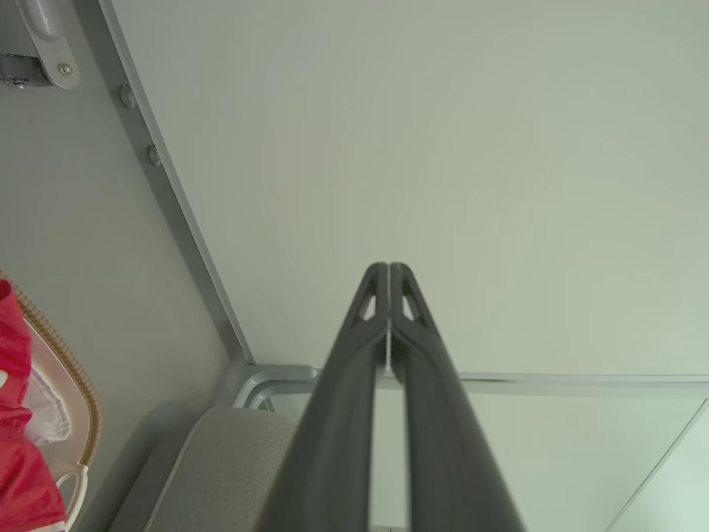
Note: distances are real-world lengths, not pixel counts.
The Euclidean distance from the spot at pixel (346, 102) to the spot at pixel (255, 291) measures 45.1 centimeters.
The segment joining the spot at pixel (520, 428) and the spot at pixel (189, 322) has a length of 87.4 centimeters.
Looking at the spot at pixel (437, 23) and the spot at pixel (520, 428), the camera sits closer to the spot at pixel (437, 23).
